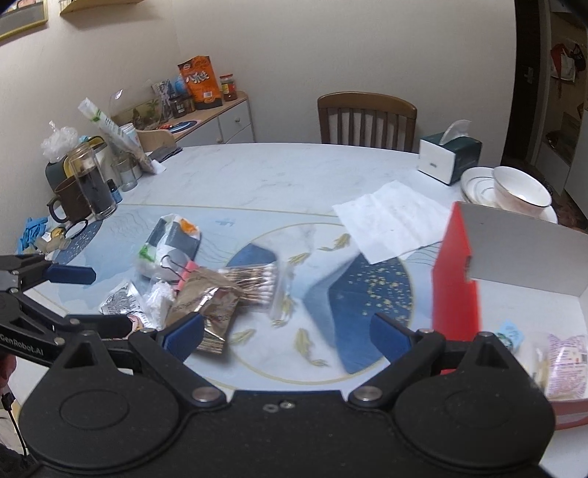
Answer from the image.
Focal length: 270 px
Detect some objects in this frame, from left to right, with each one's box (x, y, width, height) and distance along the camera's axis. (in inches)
1. brown mug: [47, 176, 45, 48], 20.6 in
2. glass bottle: [67, 143, 50, 77], 17.3 in
3. wooden chair: [137, 129, 39, 23], 31.3 in
4. brown foil packet: [166, 268, 77, 86], 10.7 in
5. orange snack bag: [178, 56, 44, 54], 38.6 in
6. wooden chair: [318, 92, 99, 59], 40.6 in
7. white paper sheet: [333, 181, 117, 83], 15.9 in
8. tissue box: [418, 133, 64, 52], 17.7 in
9. white plate: [460, 167, 98, 57], 15.4 in

